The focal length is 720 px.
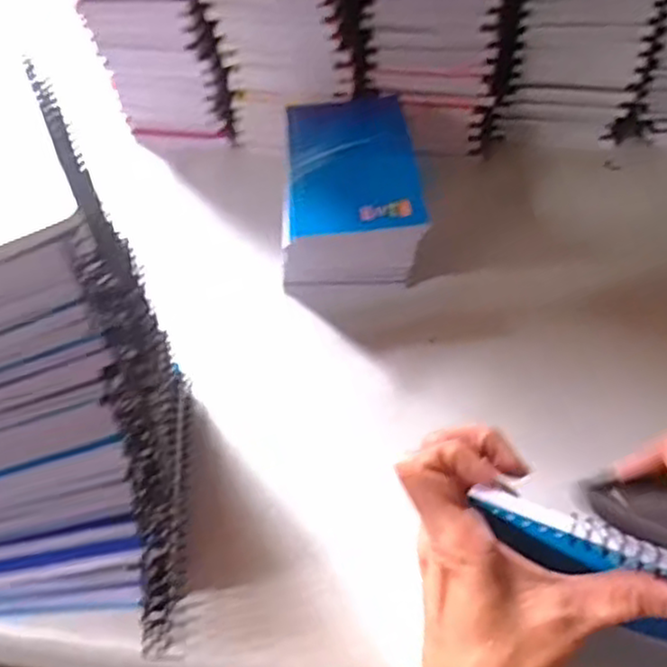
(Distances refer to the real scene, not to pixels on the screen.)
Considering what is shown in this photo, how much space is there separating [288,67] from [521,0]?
161mm

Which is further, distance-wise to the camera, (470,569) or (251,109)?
(251,109)

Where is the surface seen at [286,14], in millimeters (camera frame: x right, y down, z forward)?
(-31, -210, 472)

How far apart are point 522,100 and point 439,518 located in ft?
1.150

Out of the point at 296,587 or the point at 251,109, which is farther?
the point at 251,109

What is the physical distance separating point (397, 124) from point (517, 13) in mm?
107

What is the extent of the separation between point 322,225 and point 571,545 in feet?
0.762

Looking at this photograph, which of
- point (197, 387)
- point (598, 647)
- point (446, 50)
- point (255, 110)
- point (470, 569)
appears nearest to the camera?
point (470, 569)

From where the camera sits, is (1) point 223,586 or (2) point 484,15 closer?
(1) point 223,586

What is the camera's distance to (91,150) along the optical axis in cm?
55.2

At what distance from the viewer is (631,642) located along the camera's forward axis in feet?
1.051

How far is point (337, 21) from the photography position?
469 millimetres

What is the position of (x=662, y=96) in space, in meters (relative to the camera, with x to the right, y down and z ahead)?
(0.236, -0.170, 0.513)

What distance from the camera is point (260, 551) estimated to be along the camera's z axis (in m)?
0.361

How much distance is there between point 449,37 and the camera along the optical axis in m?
0.477

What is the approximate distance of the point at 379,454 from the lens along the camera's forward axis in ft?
1.282

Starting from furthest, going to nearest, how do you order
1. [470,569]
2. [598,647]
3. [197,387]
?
[197,387] → [598,647] → [470,569]

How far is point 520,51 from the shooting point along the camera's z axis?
0.495m

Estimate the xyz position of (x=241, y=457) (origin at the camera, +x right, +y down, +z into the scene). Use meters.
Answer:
(-0.051, 0.069, 0.396)

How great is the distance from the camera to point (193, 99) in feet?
1.767

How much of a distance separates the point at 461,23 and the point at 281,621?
0.379 m

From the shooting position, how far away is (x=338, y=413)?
1.346 feet

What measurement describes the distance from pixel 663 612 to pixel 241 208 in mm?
376
